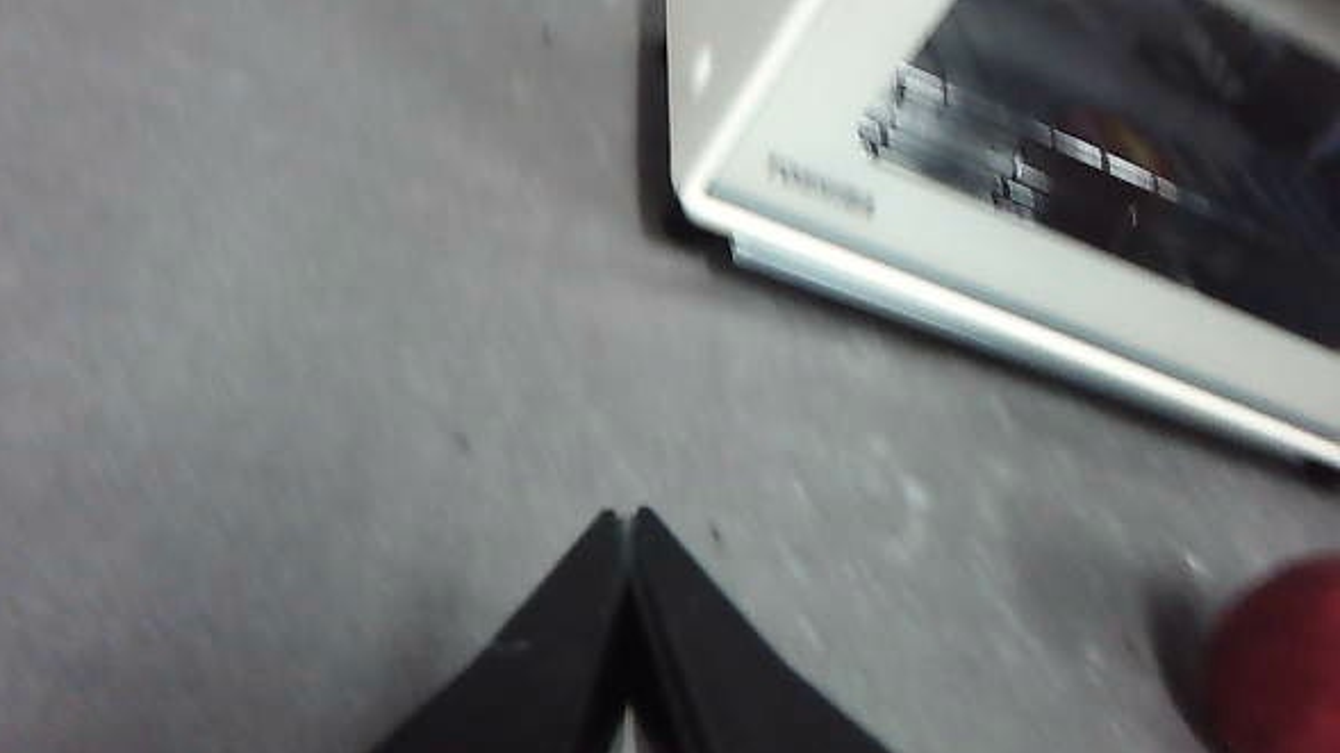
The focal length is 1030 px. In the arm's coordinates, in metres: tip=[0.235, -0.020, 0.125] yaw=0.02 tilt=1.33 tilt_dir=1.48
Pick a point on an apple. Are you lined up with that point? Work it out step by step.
Apple: at (1284, 683)
Spot straight below the gripper: below the image
Offset right in the image ≈ 0.234 m
Offset up in the image ≈ 0.090 m
Image right, in the arm's axes = (cos(yaw), sin(yaw)) = (cos(0.02), sin(0.02)) = (1.000, 0.020)
Image up, in the arm's axes = (-sin(yaw), cos(yaw)) = (-0.020, 1.000)
Move = offset right · image right + offset up · image up = 0.234 · (1.000, 0.020) + 0.090 · (-0.020, 1.000) = (0.232, 0.095) m
Goal = tip + move = (0.235, -0.020) + (0.232, 0.095) = (0.467, 0.075) m
Length of the move = √(0.232² + 0.095²) = 0.251 m
Lined up (within 0.02 m)? 0.251 ≥ 0.02, so no
